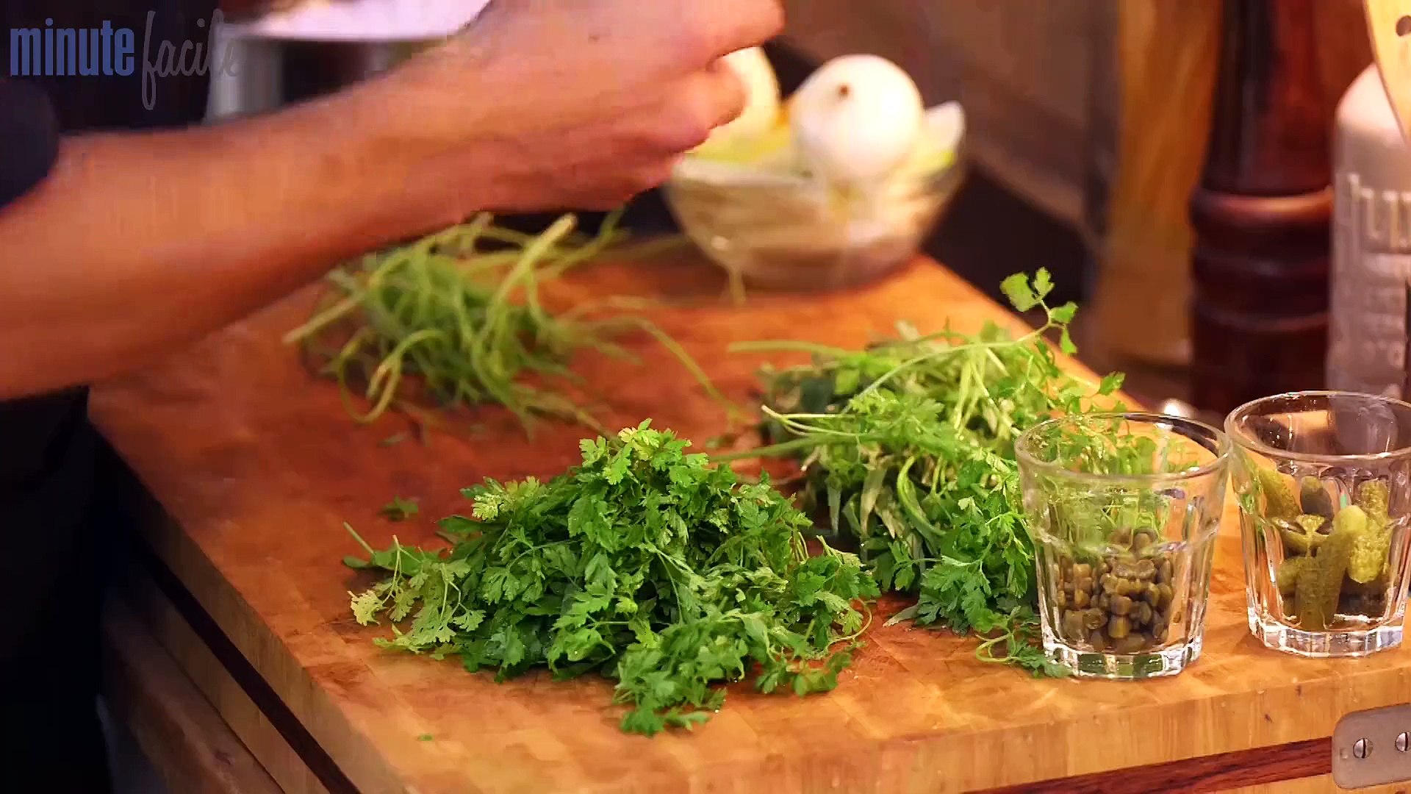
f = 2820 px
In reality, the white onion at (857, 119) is 65mm wide.
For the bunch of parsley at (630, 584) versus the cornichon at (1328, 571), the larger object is the bunch of parsley.
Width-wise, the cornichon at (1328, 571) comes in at 13mm.
